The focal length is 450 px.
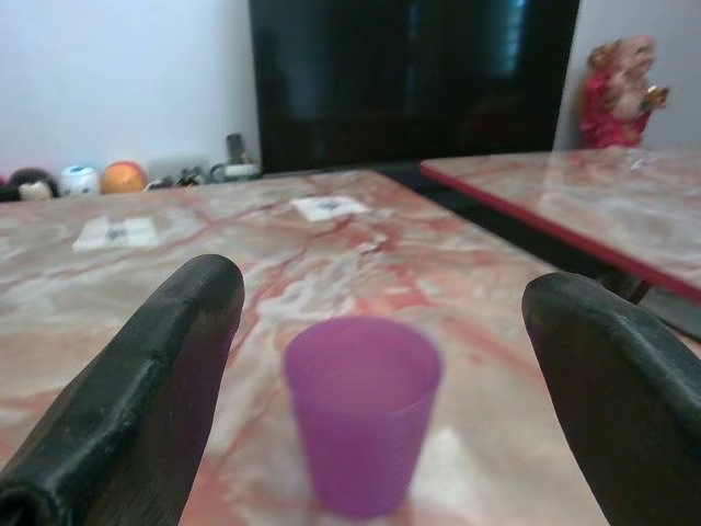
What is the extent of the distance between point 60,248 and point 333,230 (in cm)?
34.1

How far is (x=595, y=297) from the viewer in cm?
8.0

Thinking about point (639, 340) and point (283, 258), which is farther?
point (283, 258)

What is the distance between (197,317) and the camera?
7.6cm

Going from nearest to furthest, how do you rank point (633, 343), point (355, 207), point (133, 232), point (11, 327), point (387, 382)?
point (633, 343) → point (387, 382) → point (11, 327) → point (133, 232) → point (355, 207)

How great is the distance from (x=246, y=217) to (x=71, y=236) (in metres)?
0.227

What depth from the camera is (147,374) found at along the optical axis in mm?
62

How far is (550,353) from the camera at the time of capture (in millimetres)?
90

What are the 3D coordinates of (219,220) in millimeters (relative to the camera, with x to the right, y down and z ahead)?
(-192, -58, 633)

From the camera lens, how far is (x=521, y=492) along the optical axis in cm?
24.0

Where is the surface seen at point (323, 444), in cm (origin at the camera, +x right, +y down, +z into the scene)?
(-1.3, 8.2, 19.5)

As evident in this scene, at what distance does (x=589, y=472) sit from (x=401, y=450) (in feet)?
0.451

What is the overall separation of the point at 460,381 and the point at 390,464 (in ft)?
0.428

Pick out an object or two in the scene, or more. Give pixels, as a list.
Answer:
- cup (362, 410)

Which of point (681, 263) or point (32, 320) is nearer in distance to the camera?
point (32, 320)

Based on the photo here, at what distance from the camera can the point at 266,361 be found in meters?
0.343

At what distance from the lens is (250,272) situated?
48.0 cm

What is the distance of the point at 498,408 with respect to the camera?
0.976 feet
